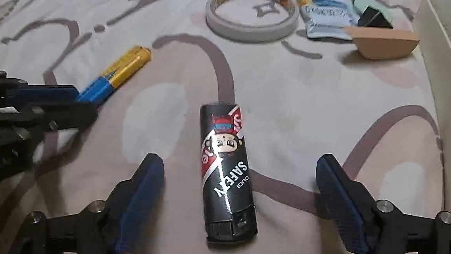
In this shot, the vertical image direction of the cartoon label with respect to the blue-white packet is down.
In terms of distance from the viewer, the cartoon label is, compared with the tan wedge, closer.
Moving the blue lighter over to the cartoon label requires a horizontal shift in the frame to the right.
